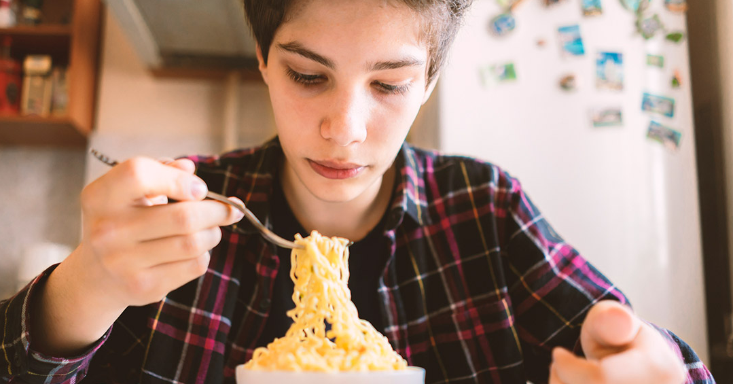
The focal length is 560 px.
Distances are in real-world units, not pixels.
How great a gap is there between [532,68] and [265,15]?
113 cm

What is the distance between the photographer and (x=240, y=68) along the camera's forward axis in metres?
2.62

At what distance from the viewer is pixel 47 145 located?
8.65 feet

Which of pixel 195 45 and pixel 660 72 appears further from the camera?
pixel 195 45

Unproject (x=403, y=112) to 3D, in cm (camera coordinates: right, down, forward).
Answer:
(5, -11, 81)

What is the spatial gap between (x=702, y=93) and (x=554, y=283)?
4.34ft

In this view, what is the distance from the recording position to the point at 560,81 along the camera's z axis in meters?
1.71

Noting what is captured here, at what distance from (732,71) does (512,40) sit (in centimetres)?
67

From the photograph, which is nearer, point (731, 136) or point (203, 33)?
point (731, 136)

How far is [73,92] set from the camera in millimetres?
2393

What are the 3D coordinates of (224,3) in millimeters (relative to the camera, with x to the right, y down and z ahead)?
(-526, -697, 2059)

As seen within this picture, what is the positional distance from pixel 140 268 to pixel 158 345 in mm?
340

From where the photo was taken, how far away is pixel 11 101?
2375 millimetres

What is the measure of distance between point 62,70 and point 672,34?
2.47 m

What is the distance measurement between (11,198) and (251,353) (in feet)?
7.24

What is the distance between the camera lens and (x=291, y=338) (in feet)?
2.10

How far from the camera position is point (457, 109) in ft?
5.60

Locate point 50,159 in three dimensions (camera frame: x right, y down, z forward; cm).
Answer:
(-151, -16, 262)

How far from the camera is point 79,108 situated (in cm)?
243

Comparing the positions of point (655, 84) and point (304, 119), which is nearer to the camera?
point (304, 119)

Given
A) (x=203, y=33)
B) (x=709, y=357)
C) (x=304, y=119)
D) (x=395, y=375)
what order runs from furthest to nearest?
1. (x=203, y=33)
2. (x=709, y=357)
3. (x=304, y=119)
4. (x=395, y=375)

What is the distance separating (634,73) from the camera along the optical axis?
1713mm

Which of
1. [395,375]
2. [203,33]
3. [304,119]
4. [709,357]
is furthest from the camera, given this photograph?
[203,33]
